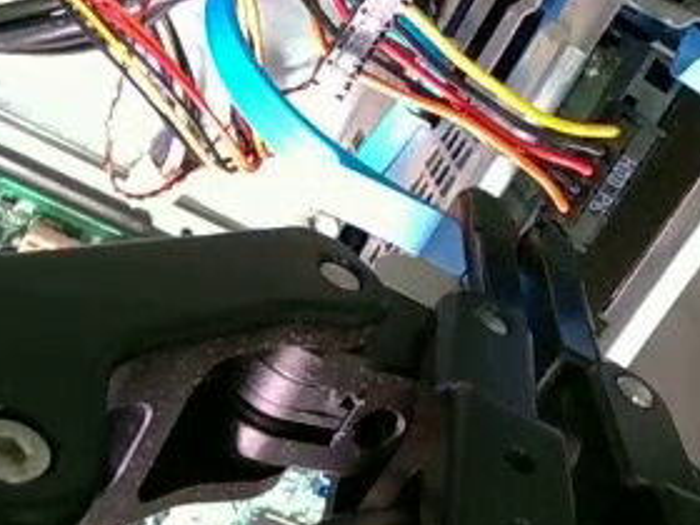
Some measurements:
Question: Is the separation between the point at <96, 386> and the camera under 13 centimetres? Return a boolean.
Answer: true

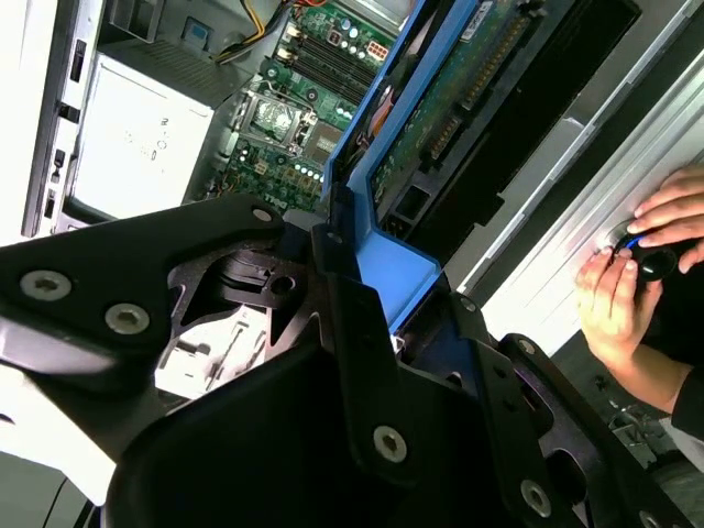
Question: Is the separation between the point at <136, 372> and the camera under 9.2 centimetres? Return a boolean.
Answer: true

